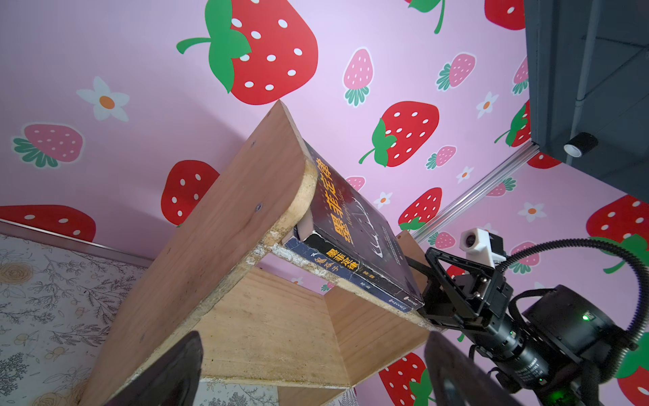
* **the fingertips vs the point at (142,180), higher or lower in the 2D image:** lower
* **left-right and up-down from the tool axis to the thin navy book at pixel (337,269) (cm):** 2.2 to the right; 4.6 down
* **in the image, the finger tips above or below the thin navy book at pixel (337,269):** below
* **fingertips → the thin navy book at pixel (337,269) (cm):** 11.2
